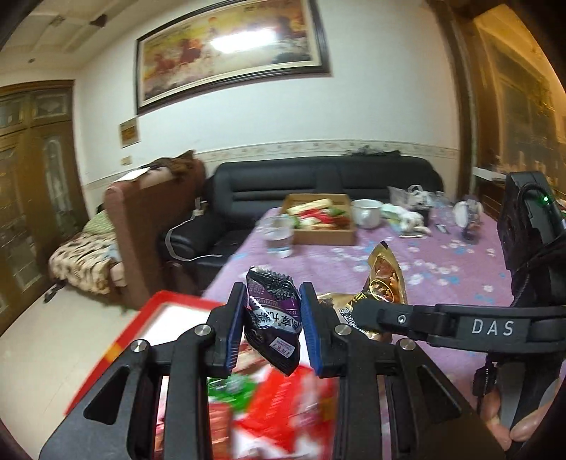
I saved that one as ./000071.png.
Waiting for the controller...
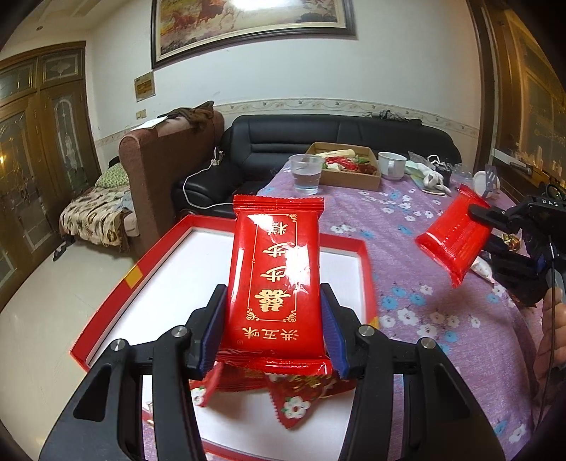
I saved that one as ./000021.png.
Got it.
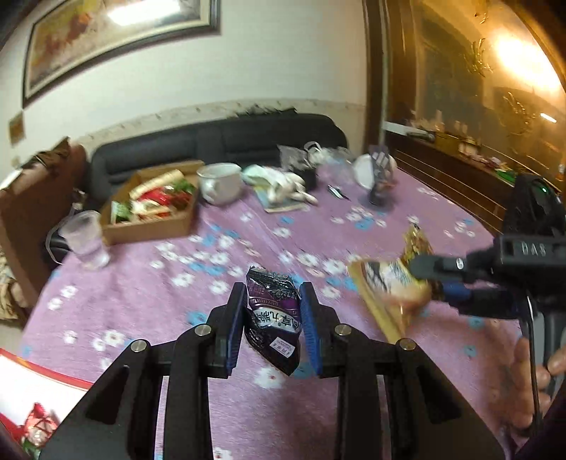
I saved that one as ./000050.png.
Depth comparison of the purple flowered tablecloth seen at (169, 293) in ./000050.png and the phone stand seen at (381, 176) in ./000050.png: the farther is the phone stand.
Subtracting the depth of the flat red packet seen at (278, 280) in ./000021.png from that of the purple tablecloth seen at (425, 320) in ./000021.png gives 0.07 meters.
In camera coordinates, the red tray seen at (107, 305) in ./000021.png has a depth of 0.17 meters.
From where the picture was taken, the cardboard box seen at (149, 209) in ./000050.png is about 0.39 meters away.
